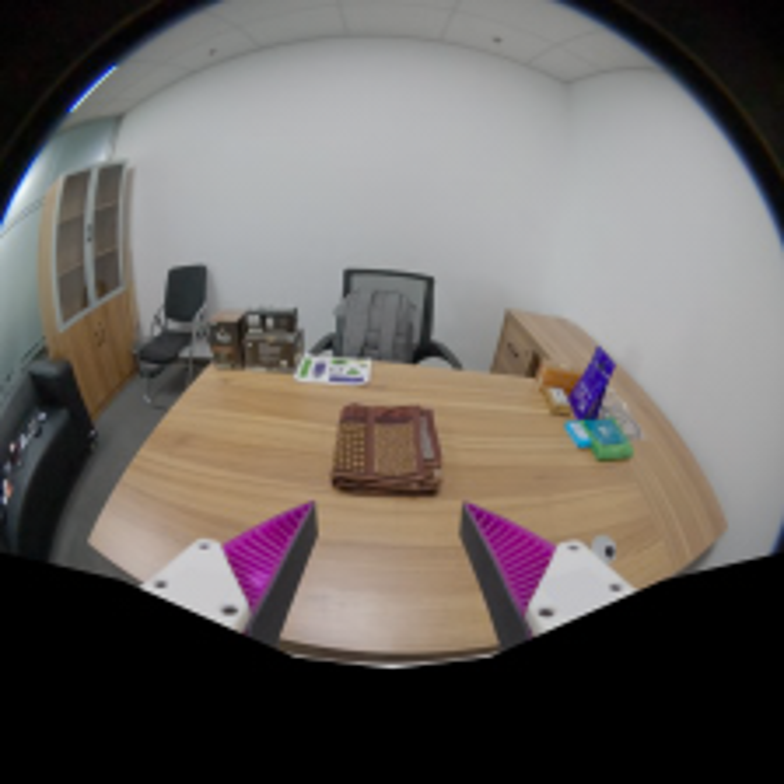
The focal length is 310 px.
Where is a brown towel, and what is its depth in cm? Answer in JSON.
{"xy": [376, 449], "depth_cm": 54.1}
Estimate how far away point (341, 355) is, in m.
1.231
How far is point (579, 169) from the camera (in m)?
1.237
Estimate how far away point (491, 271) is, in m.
1.777
